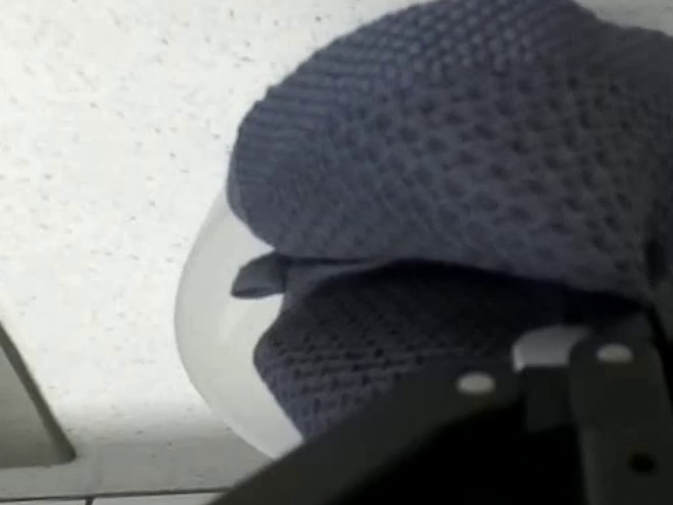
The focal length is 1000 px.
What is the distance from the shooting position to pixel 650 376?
0.116 metres

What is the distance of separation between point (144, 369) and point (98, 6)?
0.678 ft

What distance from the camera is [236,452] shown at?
21.56 inches

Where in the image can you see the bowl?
(213, 317)

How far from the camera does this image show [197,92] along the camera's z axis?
36.9cm

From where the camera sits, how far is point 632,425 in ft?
0.332

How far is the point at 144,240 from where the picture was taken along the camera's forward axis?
43.0 cm

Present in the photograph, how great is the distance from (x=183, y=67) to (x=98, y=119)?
0.044 m

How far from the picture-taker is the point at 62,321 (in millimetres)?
475

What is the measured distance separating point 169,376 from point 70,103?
16.8cm

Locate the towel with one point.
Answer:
(485, 148)

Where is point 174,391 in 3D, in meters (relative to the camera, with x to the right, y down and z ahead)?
(-0.079, 0.068, 0.509)

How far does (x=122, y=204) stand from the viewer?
41.5cm

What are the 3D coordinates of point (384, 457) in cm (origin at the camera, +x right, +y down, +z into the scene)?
(0.5, 2.2, 10.6)

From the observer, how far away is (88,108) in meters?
0.379
